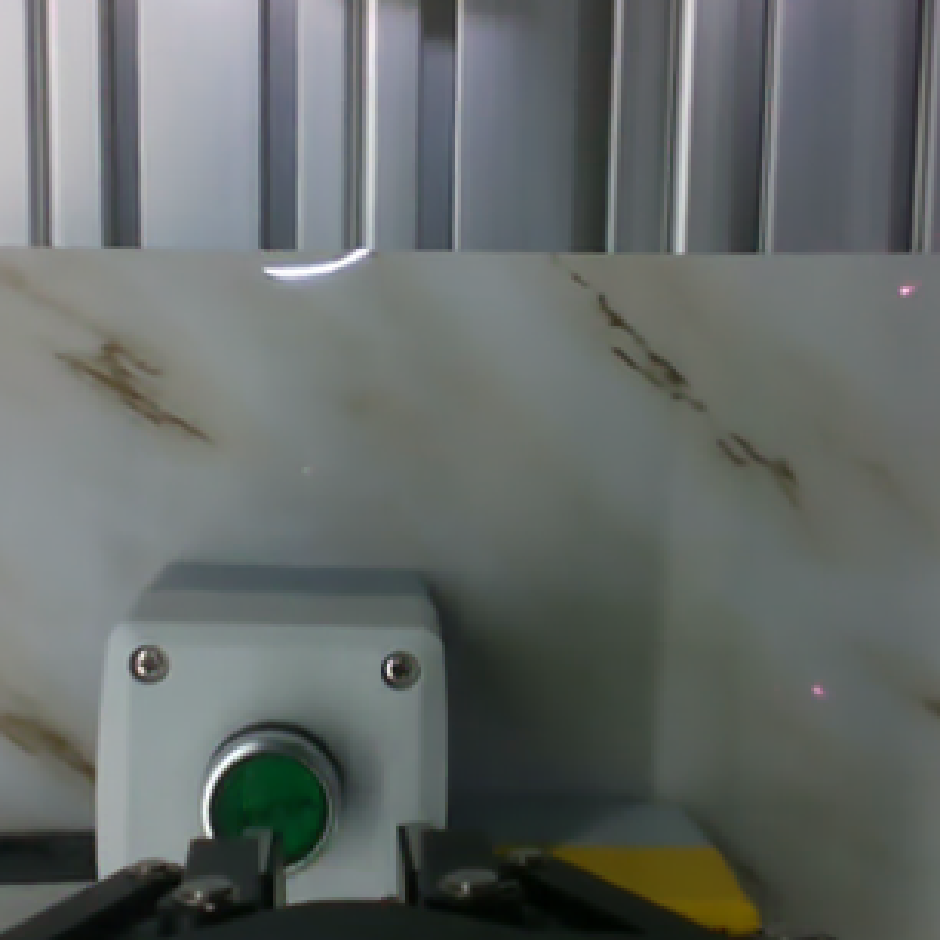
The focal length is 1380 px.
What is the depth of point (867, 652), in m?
0.362
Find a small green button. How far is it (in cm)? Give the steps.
Position in the image: (271, 794)
Edge pixels: (218, 783), (328, 823)
Size in the image = sqrt((328 - 218)^2 + (823 - 783)^2) = 117 px
Physical size: about 2.4 cm
Distance = focal length * physical size / size in the image = 1380 * 2.4 / 117 = 28.3 cm
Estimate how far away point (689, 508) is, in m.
0.358
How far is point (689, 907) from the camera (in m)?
0.274
